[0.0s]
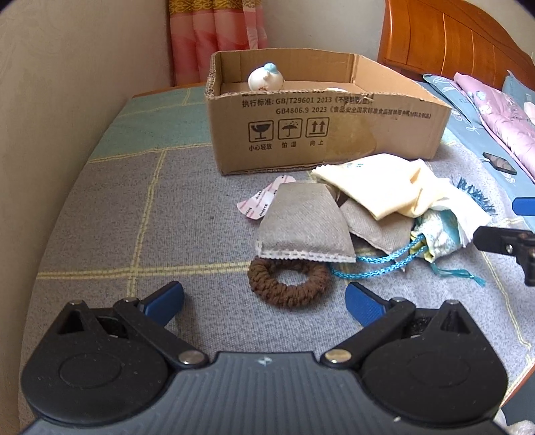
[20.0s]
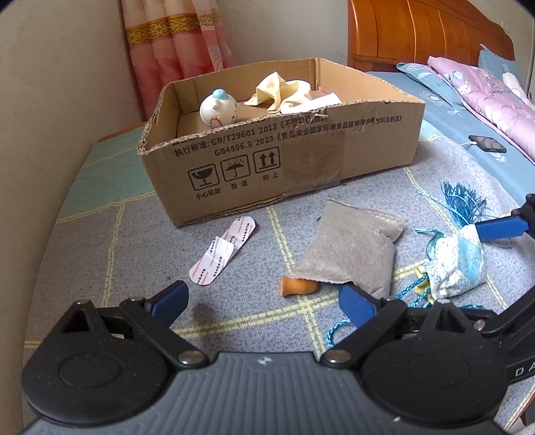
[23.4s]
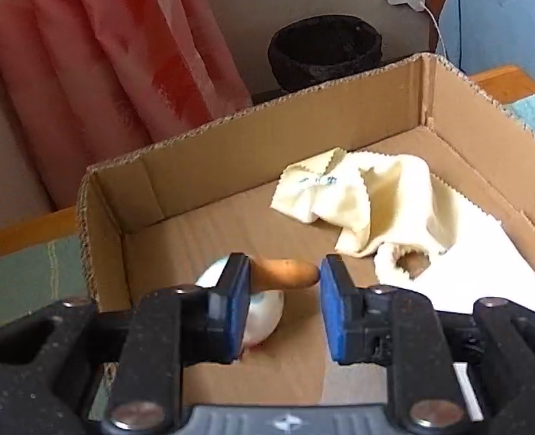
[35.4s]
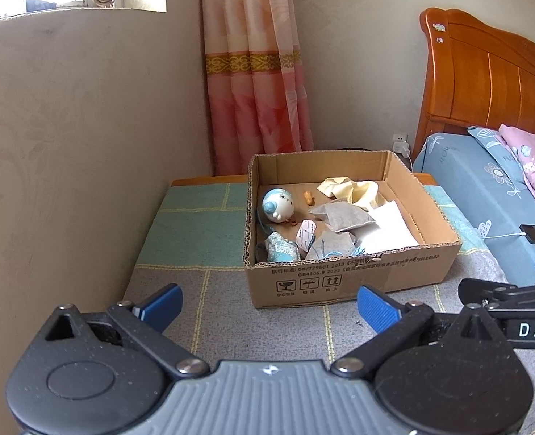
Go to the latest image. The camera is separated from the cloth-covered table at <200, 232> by 41cm.
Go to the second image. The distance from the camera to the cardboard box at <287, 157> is 19cm.
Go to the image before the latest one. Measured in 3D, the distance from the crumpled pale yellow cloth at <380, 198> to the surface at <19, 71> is 58cm.
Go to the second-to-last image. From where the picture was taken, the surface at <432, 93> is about 35cm away.
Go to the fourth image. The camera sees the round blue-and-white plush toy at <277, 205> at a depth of 37cm.
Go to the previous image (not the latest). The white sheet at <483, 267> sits 25cm from the camera.
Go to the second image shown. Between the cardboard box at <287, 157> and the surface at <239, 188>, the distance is 5cm.
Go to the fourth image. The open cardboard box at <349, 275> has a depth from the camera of 27cm.
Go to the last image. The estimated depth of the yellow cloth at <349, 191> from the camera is 39cm.
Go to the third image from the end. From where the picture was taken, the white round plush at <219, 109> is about 25cm away.
